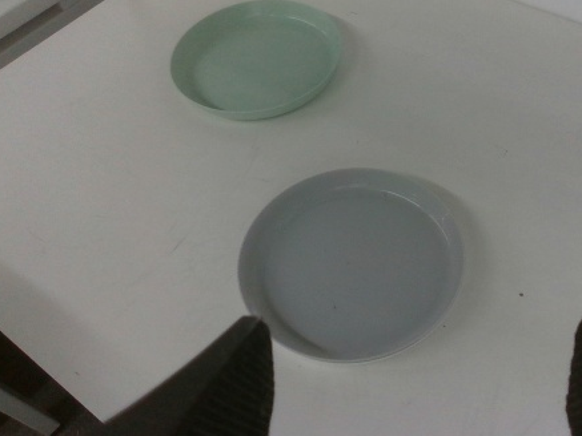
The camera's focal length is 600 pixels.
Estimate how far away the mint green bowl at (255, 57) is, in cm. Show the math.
Actual span ≈ 18.4 cm
Edges: (172, 74), (342, 45)
Span in pixels = √((342 - 172)² + (74 - 45)²) = 172 px
Distance from the camera = focal length × actual span / span in pixels = 600 × 18.4 / 172 = 64.2 cm
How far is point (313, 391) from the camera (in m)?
0.443
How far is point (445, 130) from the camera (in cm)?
58.7
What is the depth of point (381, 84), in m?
0.633
